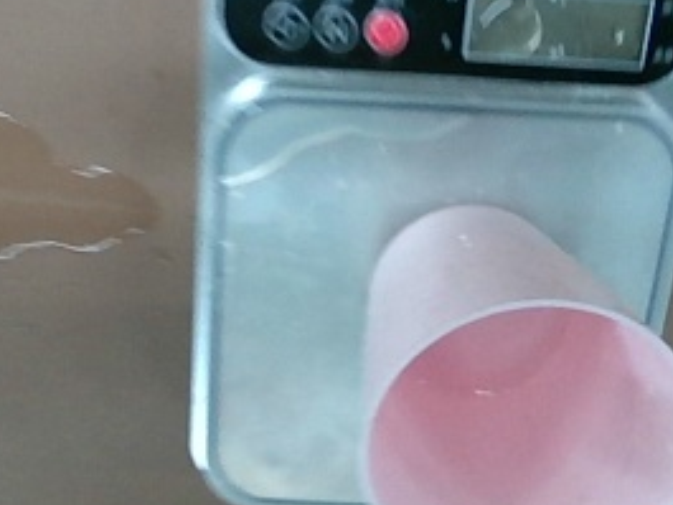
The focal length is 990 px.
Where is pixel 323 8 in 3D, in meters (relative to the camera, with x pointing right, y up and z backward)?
(-0.004, 0.070, -0.278)

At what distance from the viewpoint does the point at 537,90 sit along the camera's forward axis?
0.951 ft

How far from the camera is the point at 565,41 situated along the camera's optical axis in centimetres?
28.6

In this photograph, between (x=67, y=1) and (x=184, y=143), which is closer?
(x=67, y=1)

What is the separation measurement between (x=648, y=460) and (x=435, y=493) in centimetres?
5.2

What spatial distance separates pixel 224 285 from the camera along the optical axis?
303 millimetres

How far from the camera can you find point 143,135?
0.31m

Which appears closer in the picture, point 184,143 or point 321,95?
point 321,95

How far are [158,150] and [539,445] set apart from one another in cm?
14.7

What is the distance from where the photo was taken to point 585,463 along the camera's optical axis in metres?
0.27

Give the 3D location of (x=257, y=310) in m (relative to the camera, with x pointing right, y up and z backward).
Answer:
(-0.025, -0.018, -0.306)

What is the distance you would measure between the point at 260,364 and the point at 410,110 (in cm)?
9.3

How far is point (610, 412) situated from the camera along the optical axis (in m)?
0.27

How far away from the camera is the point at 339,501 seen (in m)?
0.34

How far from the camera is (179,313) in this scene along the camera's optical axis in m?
0.34

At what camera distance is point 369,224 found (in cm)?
29.5

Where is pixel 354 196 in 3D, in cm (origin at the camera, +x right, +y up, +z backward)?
(0.5, 1.7, -29.1)

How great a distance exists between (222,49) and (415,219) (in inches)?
2.99

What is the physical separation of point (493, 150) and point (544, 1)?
0.04 meters

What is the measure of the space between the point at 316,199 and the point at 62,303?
0.344ft

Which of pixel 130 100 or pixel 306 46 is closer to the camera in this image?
pixel 306 46
